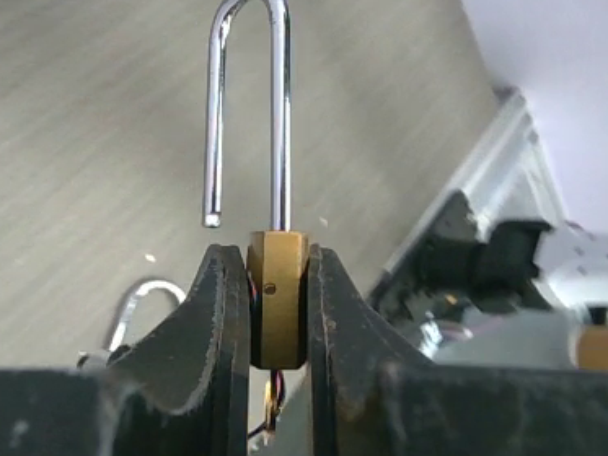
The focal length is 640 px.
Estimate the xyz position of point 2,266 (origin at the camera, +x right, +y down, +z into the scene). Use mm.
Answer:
(-188, 24, 397)

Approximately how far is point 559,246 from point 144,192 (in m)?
0.374

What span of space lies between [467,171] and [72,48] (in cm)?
50.7

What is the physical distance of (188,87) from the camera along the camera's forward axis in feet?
1.604

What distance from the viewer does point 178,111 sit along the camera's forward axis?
1.584 ft

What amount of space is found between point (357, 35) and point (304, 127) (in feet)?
0.407

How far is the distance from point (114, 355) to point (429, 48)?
1.586 feet

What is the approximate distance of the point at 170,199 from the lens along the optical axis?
0.482 meters

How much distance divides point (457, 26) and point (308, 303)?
0.727 meters

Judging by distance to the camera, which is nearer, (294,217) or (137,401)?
(137,401)

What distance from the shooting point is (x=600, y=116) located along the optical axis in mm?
830

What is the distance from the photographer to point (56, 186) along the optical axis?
41.8 cm

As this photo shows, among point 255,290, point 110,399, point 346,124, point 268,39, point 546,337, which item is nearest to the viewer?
point 110,399

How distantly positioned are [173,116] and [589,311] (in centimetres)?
81.2

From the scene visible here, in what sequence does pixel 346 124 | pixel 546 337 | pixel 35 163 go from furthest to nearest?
1. pixel 546 337
2. pixel 346 124
3. pixel 35 163

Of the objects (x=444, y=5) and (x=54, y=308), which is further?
(x=444, y=5)

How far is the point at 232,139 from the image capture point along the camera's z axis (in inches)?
20.54

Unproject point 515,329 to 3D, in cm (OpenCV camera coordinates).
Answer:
(28.2, 13.4, 87.3)

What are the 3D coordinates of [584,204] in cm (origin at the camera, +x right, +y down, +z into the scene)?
(41.4, -3.6, 95.2)

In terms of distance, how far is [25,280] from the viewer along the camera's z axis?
40.8 centimetres

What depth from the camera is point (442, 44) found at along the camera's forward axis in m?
0.735

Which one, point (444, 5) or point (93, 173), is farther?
point (444, 5)

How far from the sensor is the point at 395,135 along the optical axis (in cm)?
67.7
